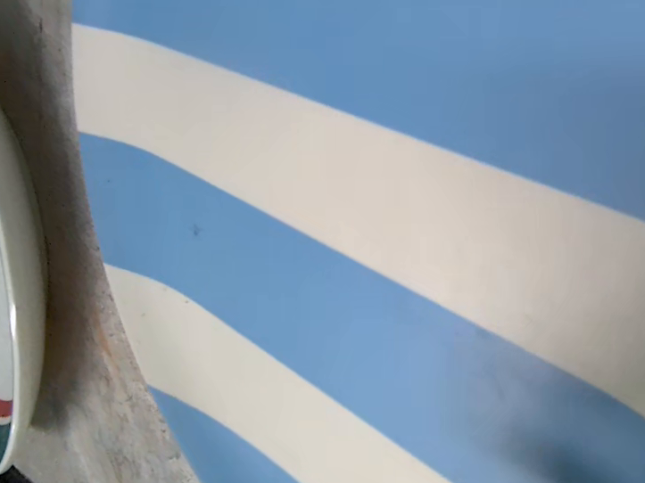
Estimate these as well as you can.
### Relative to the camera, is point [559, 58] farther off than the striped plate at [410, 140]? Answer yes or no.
no

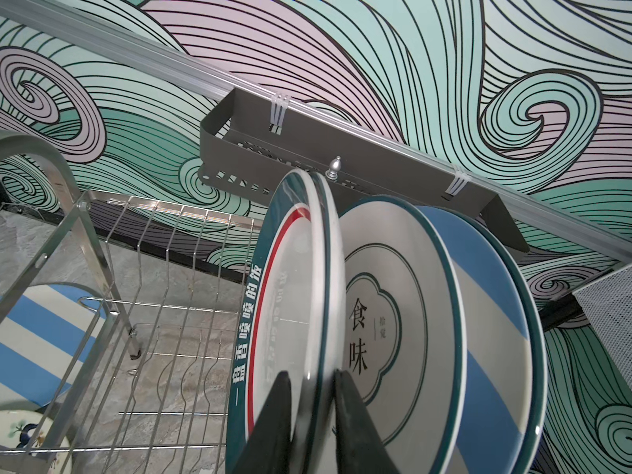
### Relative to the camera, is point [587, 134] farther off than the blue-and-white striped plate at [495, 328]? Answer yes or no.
yes

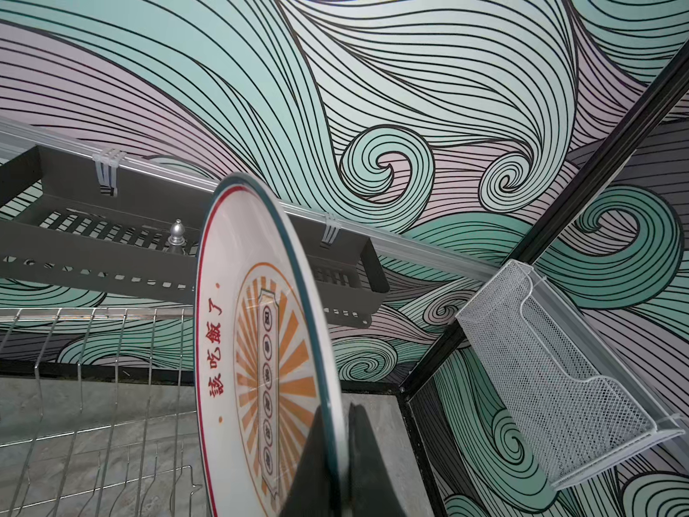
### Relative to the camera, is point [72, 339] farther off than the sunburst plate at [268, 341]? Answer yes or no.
yes

